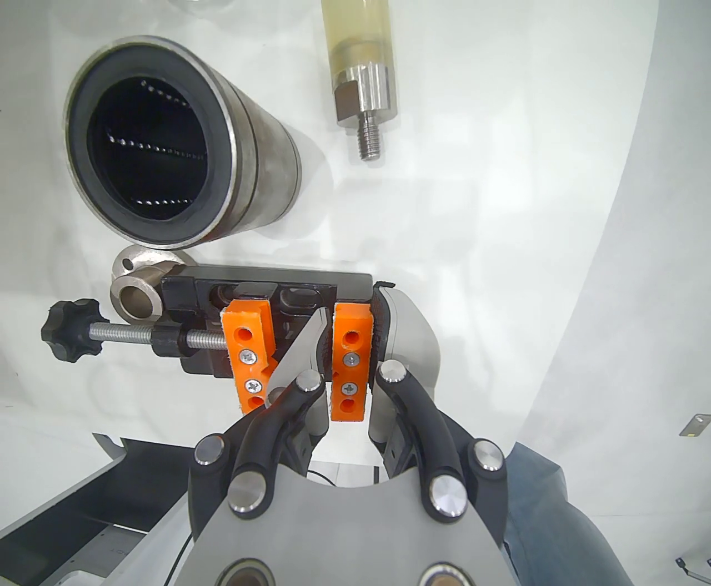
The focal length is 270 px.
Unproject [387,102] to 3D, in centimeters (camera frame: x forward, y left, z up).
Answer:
(10.0, -1.6, 7.7)

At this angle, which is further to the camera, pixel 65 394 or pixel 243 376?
pixel 65 394

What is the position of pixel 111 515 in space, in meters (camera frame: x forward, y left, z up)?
(0.470, 0.437, -0.394)

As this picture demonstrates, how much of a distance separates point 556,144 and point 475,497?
0.15m

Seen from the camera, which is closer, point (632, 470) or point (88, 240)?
point (88, 240)

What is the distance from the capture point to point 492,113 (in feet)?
0.38

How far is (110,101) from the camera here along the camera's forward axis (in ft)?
0.21

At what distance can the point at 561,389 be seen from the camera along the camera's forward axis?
82.7 centimetres

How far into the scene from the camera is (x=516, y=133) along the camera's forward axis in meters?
0.12

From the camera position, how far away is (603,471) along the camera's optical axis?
912 mm

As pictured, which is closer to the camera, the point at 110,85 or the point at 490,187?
the point at 110,85

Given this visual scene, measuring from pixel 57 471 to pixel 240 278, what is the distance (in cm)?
171.3

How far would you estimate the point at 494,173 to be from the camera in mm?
124

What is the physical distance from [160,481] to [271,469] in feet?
2.00

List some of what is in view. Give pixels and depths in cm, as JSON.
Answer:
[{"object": "vise", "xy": [267, 311], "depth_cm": 11.2}, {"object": "threaded stud", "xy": [360, 72], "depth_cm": 9.4}, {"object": "metal collar", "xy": [135, 277], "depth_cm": 13.4}, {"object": "bearing", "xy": [178, 150], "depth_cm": 9.9}]

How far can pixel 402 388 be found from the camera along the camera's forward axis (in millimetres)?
81

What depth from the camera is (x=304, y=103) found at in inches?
4.62

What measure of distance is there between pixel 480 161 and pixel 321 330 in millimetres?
109
